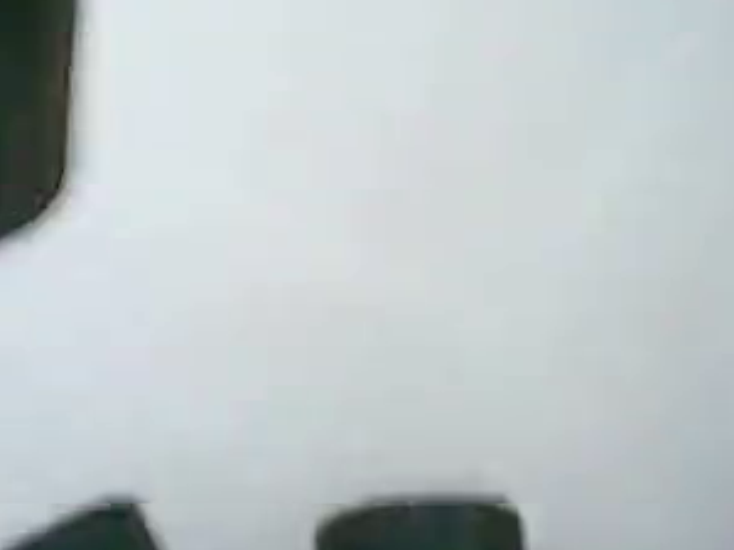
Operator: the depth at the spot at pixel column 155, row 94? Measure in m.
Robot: 0.233 m
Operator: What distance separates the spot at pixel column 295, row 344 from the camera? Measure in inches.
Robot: 9.9 in
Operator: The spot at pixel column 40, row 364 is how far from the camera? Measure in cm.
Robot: 24.5 cm
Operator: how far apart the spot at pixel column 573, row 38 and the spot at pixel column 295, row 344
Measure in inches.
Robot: 3.5 in
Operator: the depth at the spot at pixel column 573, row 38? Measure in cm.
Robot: 24.0 cm
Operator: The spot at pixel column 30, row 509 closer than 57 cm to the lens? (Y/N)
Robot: Y
